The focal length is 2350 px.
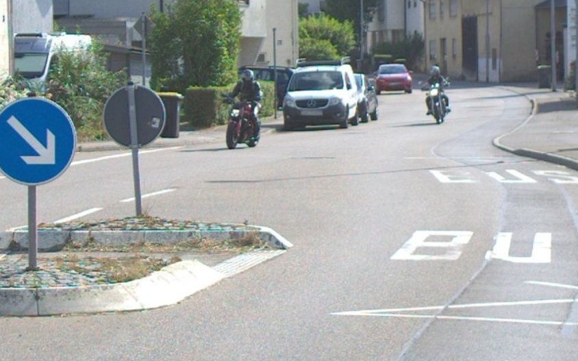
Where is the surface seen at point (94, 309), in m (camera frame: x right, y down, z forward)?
(-1.27, 0.84, 15.35)

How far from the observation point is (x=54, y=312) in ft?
50.2

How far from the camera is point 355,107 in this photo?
64.5m

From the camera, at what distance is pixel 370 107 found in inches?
2584

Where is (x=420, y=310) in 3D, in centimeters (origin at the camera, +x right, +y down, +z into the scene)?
(89, 88, 1604)

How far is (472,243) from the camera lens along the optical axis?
22390 mm

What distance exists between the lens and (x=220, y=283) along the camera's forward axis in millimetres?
17330

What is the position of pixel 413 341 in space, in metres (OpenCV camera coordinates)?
(0.75, 0.96, 14.15)

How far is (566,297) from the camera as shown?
17.2 meters

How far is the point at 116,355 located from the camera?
13275 millimetres

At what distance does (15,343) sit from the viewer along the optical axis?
14.0m

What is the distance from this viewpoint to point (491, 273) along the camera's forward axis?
62.7 feet
